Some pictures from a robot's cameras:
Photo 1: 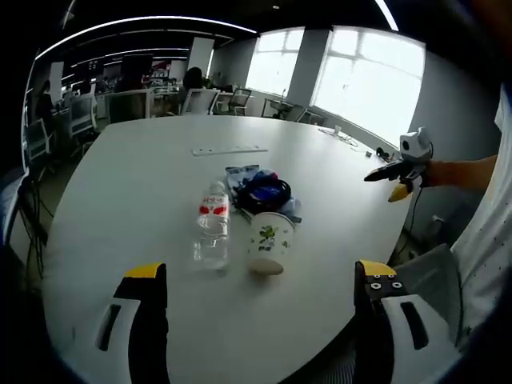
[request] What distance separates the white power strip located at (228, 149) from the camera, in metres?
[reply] 0.601
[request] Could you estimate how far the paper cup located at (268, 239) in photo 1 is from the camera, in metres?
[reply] 0.236
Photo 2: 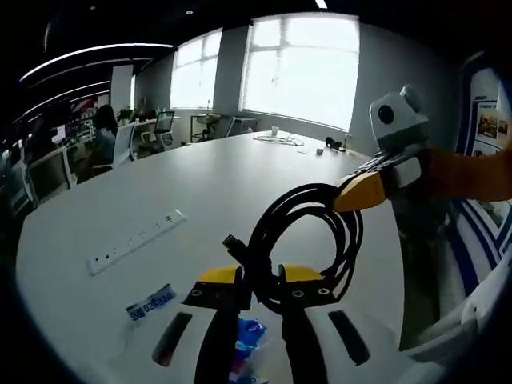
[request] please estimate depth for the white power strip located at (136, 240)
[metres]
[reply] 0.309
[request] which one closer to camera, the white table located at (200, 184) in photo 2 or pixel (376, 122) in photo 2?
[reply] pixel (376, 122) in photo 2
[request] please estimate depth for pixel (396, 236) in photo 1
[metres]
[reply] 0.394
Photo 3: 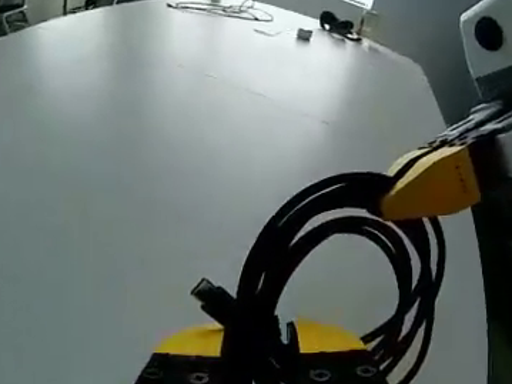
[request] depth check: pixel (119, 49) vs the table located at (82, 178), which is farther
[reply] pixel (119, 49)
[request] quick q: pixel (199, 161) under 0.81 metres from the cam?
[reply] yes
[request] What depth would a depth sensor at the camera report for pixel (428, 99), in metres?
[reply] 0.801
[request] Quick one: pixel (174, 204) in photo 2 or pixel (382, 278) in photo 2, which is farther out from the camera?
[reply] pixel (174, 204) in photo 2
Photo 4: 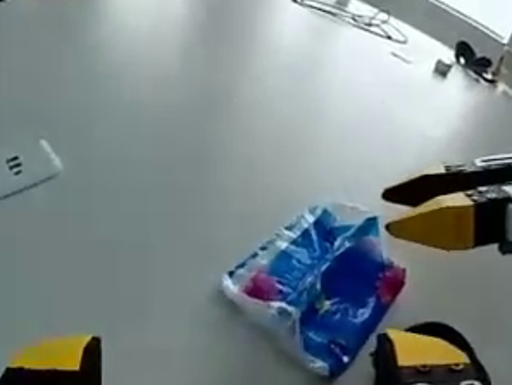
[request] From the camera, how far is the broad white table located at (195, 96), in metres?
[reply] 0.445
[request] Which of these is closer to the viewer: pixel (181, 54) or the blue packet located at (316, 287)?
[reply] blue packet located at (316, 287)
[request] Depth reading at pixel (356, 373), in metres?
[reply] 0.230
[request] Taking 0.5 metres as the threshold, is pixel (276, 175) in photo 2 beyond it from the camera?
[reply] yes
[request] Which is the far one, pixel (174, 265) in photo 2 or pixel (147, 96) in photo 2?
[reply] pixel (147, 96) in photo 2
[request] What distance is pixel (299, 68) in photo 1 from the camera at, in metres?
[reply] 2.628
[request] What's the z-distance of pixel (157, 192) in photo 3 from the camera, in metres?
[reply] 0.285
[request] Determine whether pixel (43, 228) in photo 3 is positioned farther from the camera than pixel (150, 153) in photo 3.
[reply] no
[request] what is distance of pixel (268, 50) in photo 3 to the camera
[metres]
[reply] 0.712
